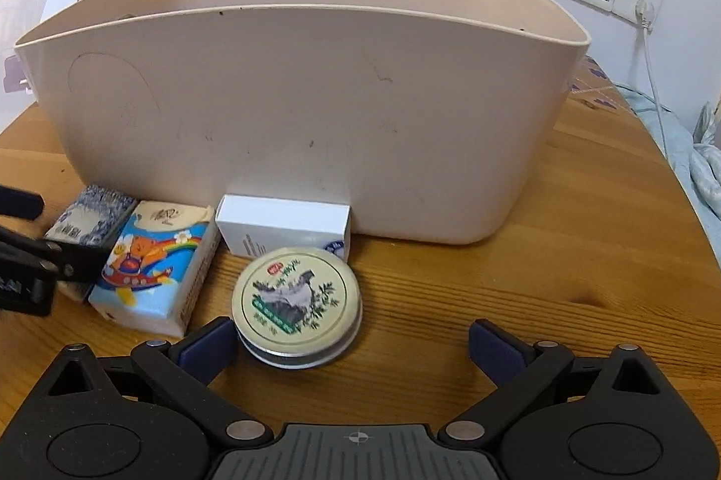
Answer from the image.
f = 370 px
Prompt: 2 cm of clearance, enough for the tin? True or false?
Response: False.

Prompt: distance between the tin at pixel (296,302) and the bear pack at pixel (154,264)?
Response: 6.8 cm.

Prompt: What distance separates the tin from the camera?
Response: 14.3 cm.

